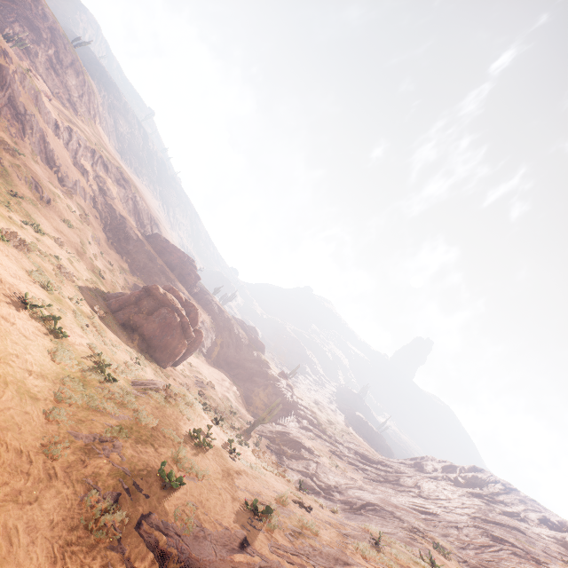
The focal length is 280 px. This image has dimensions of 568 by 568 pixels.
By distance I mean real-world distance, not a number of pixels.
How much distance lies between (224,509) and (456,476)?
51.3 m

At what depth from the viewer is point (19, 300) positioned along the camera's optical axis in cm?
953

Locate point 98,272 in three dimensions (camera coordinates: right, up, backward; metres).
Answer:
(-17.93, 1.07, -27.52)

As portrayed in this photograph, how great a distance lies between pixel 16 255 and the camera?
12.3 meters

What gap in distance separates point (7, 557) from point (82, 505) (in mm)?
1512

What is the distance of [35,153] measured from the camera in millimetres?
30781

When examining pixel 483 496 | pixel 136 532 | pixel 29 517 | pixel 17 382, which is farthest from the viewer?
pixel 483 496

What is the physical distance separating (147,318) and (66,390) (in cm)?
1535

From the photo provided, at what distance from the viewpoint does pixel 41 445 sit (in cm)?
581

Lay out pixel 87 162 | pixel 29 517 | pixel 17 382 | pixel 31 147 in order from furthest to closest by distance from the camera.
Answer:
pixel 87 162, pixel 31 147, pixel 17 382, pixel 29 517

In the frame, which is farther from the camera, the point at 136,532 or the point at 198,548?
the point at 198,548

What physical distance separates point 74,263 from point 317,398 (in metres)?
60.0

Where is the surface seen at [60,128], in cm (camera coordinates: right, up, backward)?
(-3114, 2173, -3962)

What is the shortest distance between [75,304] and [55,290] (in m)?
3.49

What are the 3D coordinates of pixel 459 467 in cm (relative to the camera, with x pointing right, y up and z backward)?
(2905, -3037, -4706)

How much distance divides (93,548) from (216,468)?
4629mm

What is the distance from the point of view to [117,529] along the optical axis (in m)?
5.44

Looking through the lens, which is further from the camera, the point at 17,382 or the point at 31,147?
the point at 31,147

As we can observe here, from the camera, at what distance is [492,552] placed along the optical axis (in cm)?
1950

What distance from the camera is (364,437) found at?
2630 inches

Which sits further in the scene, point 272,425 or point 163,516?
point 272,425

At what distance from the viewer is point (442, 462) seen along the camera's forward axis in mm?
51531

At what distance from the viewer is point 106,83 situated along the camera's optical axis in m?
70.3
